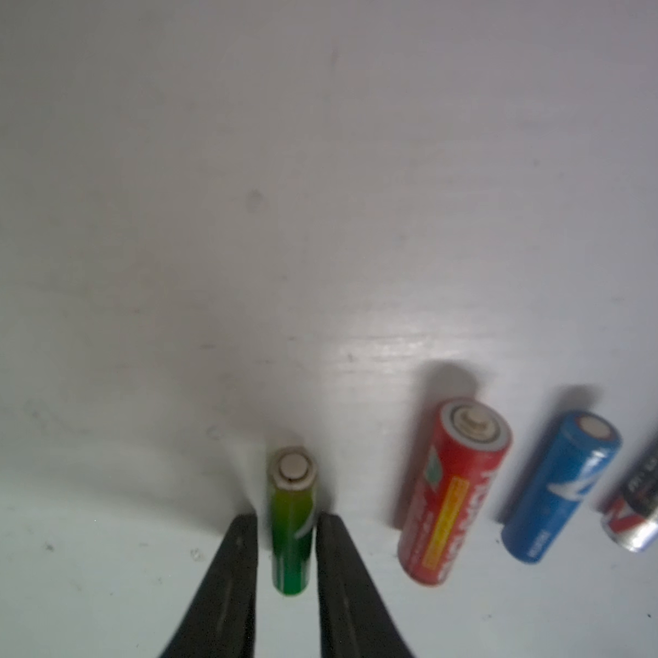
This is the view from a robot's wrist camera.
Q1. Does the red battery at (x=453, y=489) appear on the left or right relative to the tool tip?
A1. That's right.

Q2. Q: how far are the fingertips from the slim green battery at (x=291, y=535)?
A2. 0.5 in, roughly.

